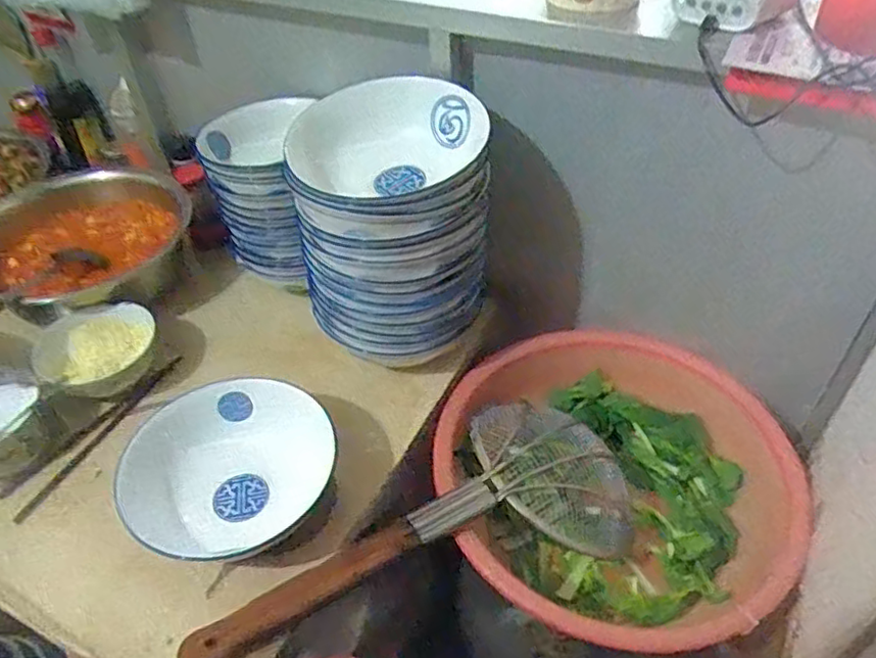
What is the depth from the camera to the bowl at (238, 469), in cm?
70.6
